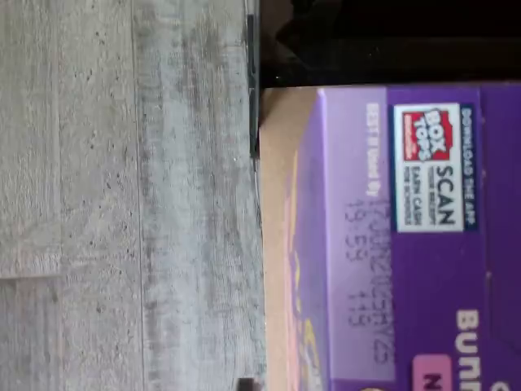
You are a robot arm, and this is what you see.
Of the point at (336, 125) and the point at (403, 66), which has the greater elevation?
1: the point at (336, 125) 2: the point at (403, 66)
1
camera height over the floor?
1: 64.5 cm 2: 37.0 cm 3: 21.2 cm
2
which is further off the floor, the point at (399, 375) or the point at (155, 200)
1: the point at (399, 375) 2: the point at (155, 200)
1
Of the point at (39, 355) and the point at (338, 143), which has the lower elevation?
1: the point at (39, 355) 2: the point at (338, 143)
1
